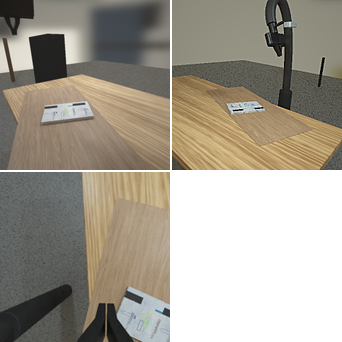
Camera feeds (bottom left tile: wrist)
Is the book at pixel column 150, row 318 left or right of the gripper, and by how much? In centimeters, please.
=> Just about 12.2 cm to the right.
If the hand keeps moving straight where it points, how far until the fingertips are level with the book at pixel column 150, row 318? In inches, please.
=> I'd say 8.2 in.
